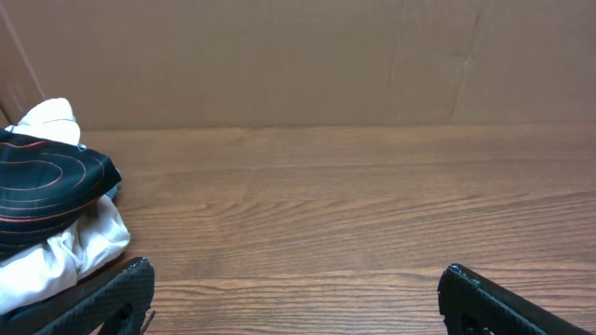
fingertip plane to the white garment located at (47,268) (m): 0.105
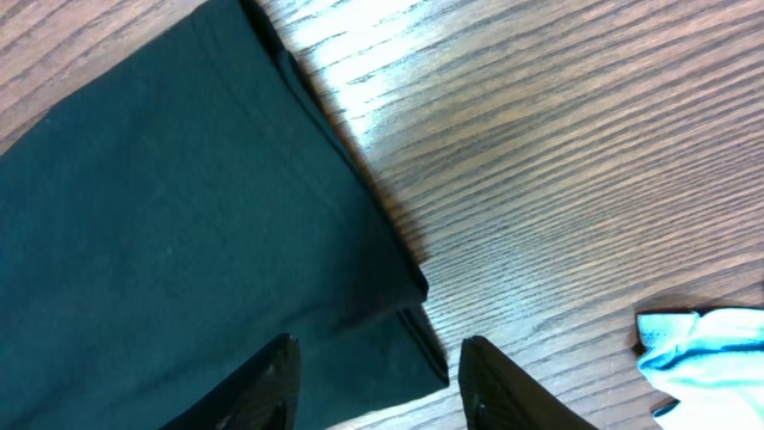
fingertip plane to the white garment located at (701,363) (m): 0.058
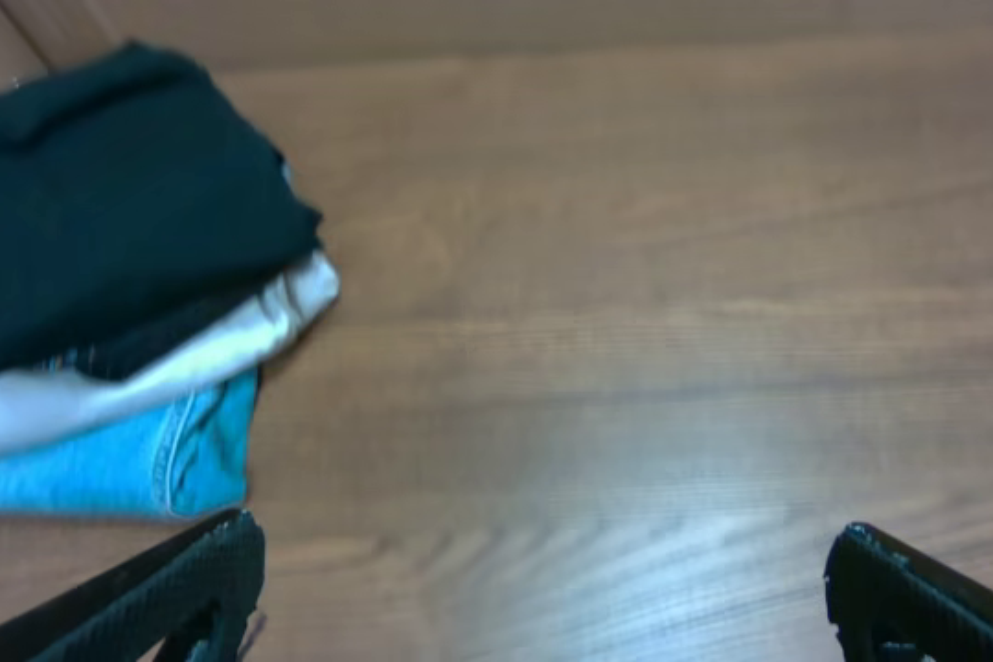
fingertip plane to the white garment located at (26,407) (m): 0.218
